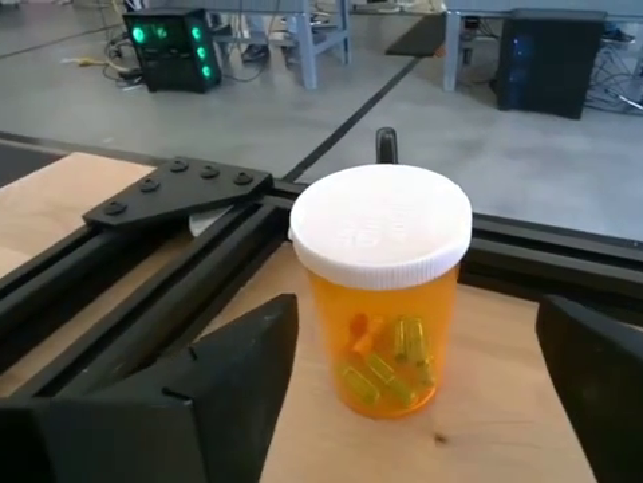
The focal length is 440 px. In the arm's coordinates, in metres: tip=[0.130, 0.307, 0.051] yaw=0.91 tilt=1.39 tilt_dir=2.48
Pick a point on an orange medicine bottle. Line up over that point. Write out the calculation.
Orange medicine bottle: pixel (381, 309)
Going straight down, the gripper lands at: (415, 320)
Gap right in the image ≈ -0.009 m
Gap up in the image ≈ -0.005 m, ignoring height (the point only appears above the landing spot because of the viewpoint)
Image right, in the arm's axes = (cos(yaw), sin(yaw)) = (cos(0.91), sin(0.91)) = (0.614, 0.790)
Image up, in the arm's axes = (-sin(yaw), cos(yaw)) = (-0.790, 0.614)
Move = gap right × image right + gap up × image up = -0.009 × (0.614, 0.790) + (-0.005) × (-0.790, 0.614) = (-0.002, -0.010) m
Goal = tip + move = (0.130, 0.307) + (-0.002, -0.010) = (0.128, 0.297) m
Distance to move = √((-0.002)² + (-0.010)²) = 0.010 m
Already lined up (within 0.02 m)? 0.010 < 0.02, so yes
